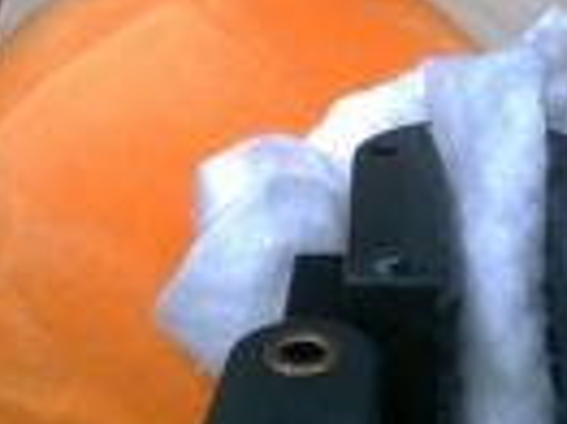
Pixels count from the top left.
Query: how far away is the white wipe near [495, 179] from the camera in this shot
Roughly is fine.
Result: ~9 cm
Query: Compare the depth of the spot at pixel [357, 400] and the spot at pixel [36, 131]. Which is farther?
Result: The spot at pixel [36, 131]
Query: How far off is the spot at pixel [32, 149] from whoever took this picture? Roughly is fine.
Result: ~11 cm
